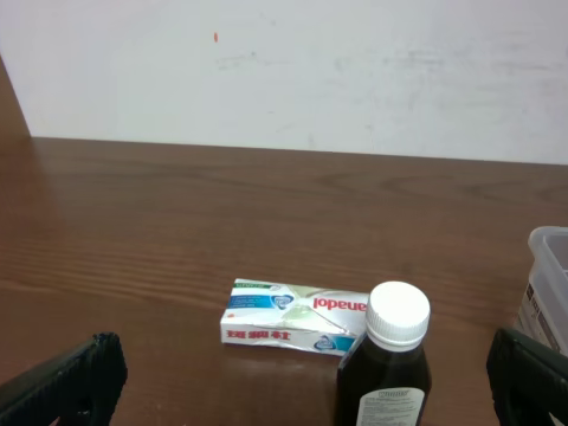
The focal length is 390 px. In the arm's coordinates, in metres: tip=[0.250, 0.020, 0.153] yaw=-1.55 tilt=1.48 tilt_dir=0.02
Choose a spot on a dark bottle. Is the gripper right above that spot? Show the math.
Dark bottle: at (388, 356)
Going straight down, the gripper lands: below the image
Gap right in the image ≈ 0.047 m
Gap up in the image ≈ 0.060 m
Image right, in the arm's axes = (cos(yaw), sin(yaw)) = (cos(-1.55), sin(-1.55)) = (0.021, -1.000)
Image up, in the arm's axes = (-sin(yaw), cos(yaw)) = (1.000, 0.021)
Move = gap right × image right + gap up × image up = 0.047 × (0.021, -1.000) + 0.060 × (1.000, 0.021) = (0.061, -0.046) m
Goal = tip + move = (0.250, 0.020) + (0.061, -0.046) = (0.311, -0.026) m
Distance to move = √(0.061² + (-0.046)²) = 0.076 m
Lined up (within 0.02 m)? 0.076 ≥ 0.02, so no
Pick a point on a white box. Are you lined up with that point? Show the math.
White box: at (295, 318)
Going straight down, the gripper lands: below the image
Gap right in the image ≈ 0.002 m
Gap up in the image ≈ 0.137 m
Image right, in the arm's axes = (cos(yaw), sin(yaw)) = (cos(-1.55), sin(-1.55)) = (0.021, -1.000)
Image up, in the arm's axes = (-sin(yaw), cos(yaw)) = (1.000, 0.021)
Move = gap right × image right + gap up × image up = 0.002 × (0.021, -1.000) + 0.137 × (1.000, 0.021) = (0.137, 0.001) m
Goal = tip + move = (0.250, 0.020) + (0.137, 0.001) = (0.387, 0.021) m
Distance to move = √(0.137² + 0.001²) = 0.137 m
Lined up (within 0.02 m)? 0.137 ≥ 0.02, so no
